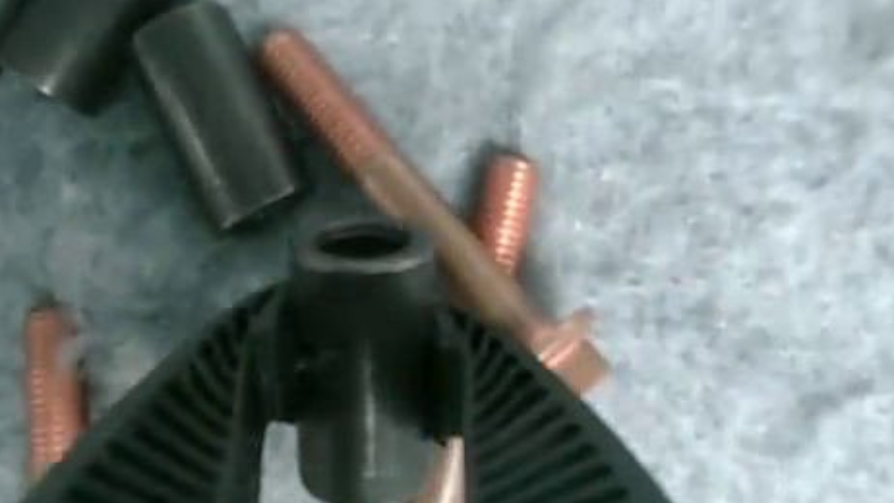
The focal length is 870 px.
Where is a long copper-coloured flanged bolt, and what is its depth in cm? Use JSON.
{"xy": [53, 380], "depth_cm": 13.9}
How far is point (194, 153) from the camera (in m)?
0.13
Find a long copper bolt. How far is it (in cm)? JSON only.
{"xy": [298, 70], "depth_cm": 13.9}
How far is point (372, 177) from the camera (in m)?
0.14
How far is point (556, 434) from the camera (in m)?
0.09
